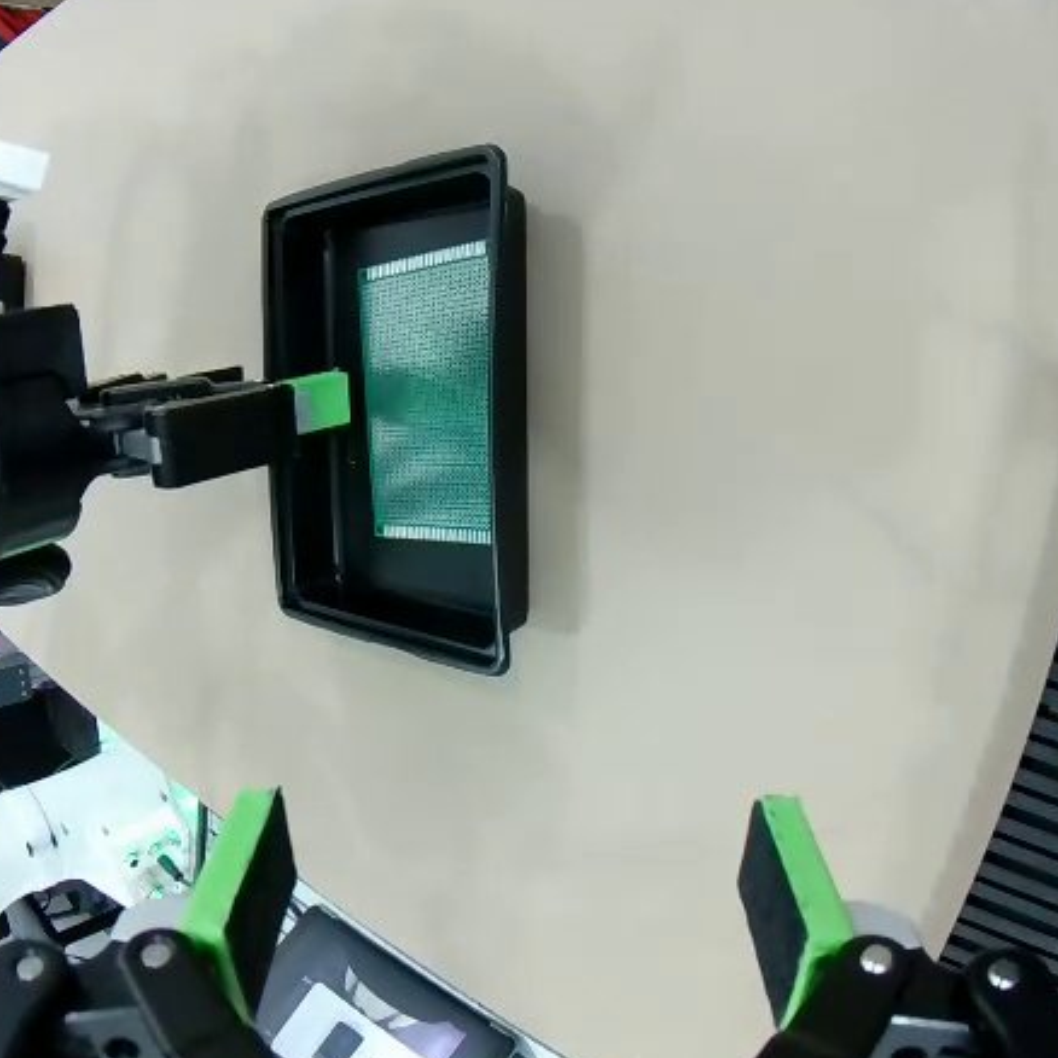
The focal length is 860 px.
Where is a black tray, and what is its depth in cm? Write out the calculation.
Position in the image: (443, 600)
Endpoints: (393, 171), (398, 646)
Size in the image = √((398 - 393)² + (646 - 171)²) = 475 px
Real size ≈ 19.0 cm
Distance = focal length · real size / size in the image = 860 · 19.0 / 475 = 34.4 cm
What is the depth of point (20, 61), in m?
0.600
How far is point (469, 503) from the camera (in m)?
0.351
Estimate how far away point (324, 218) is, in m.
0.351
